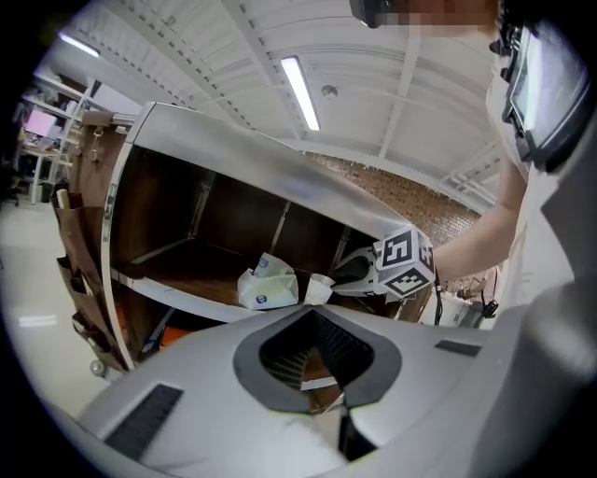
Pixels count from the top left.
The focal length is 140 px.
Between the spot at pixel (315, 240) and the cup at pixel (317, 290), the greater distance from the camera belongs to the spot at pixel (315, 240).
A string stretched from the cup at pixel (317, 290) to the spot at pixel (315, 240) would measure 36.8cm.
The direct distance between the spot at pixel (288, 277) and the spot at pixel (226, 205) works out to 40.9cm.
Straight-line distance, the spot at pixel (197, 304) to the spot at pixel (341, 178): 36.1cm.
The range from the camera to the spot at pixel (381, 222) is 27.8cm.
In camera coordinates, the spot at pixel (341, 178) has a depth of 23.0cm.
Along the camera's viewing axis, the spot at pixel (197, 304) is 22.1cm out.
